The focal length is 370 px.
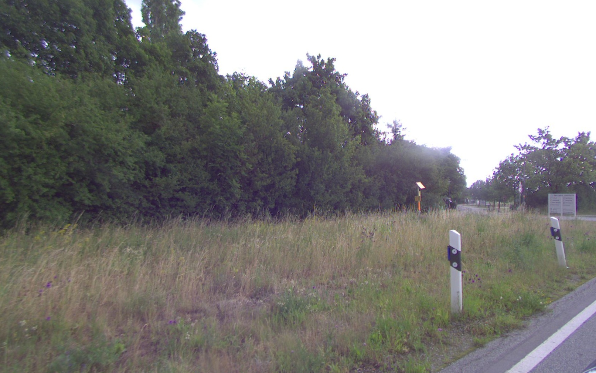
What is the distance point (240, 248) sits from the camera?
814 centimetres

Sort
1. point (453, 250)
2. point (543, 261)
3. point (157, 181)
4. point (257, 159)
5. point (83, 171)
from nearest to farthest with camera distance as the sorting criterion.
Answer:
point (543, 261)
point (453, 250)
point (83, 171)
point (157, 181)
point (257, 159)

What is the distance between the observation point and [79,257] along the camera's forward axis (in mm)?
7243

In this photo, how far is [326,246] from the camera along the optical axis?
28.6 ft

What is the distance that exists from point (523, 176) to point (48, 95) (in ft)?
171

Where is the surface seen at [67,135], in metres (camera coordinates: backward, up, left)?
(-10.16, 1.36, 6.41)

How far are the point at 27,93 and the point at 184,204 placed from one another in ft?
18.6

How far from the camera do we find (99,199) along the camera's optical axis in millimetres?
11312

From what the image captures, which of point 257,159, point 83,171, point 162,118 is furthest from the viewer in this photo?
point 257,159

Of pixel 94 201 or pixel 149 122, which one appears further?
pixel 149 122

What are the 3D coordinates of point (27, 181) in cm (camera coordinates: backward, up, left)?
(-956, 13, 710)

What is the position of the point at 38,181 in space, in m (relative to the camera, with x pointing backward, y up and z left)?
(-9.38, 0.13, 6.66)

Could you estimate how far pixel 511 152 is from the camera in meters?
50.2

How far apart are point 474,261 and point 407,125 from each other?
55.0 m

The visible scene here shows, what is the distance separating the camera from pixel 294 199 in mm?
16220

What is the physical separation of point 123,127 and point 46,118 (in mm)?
1999

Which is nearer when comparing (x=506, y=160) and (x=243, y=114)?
(x=243, y=114)

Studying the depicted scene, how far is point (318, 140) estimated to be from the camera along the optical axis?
655 inches

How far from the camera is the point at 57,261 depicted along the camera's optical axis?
6.61m

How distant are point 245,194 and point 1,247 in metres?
8.56

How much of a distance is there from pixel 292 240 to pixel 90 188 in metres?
7.00

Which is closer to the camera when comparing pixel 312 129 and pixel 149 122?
pixel 149 122

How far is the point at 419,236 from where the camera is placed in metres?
11.2
